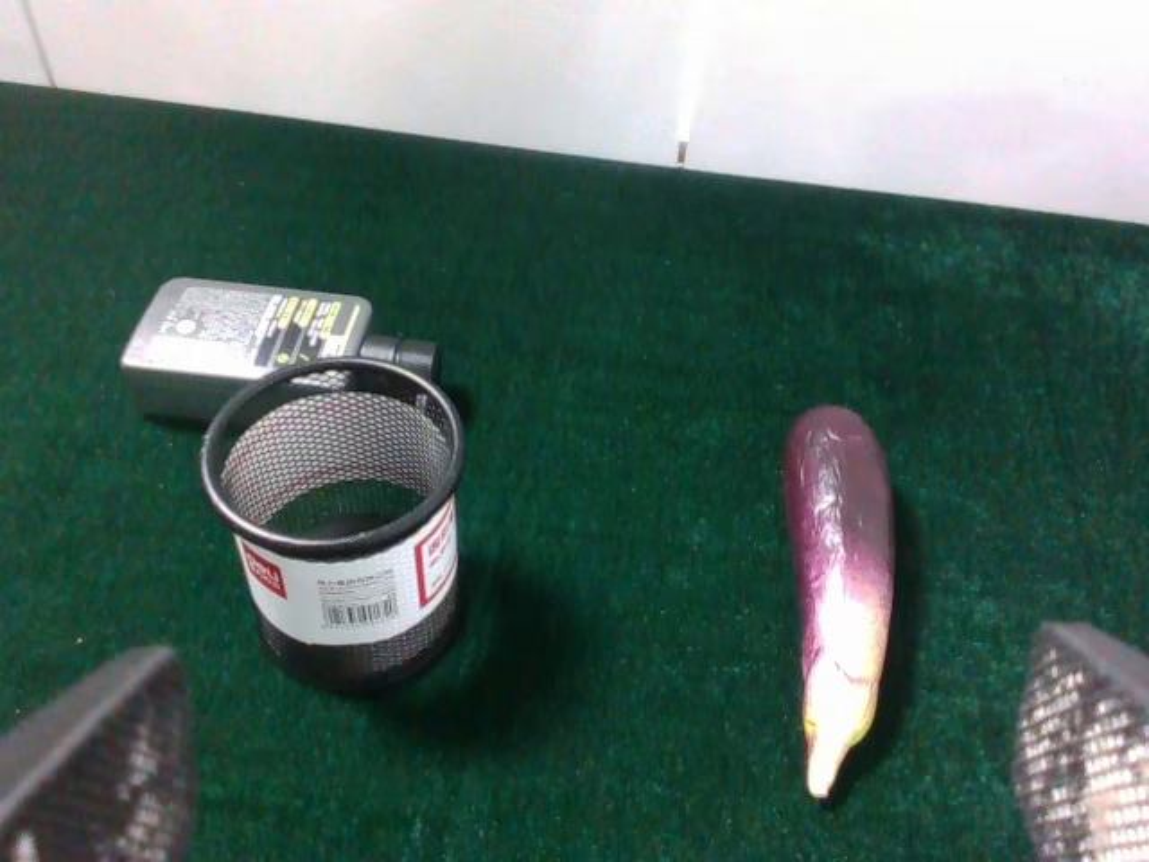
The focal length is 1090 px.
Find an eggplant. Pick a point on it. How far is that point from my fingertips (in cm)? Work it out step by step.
Where the fingertips would meet: pixel (600, 704), depth ≈ 12.0 cm
Eggplant: pixel (842, 559), depth ≈ 43.0 cm
Ahead = object depth - fingertip depth = 43.0 - 12.0 = 31.0 cm
Right of the fingertips ≈ 10.1 cm
Down from the fingertips ≈ 2.0 cm
Straight-line distance = √(ahead² + right² + down²) = √(31.0² + 10.1² + 2.0²) = 32.7 cm
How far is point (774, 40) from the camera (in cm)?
61.6
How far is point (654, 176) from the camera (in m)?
0.67
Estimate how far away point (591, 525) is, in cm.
48.1
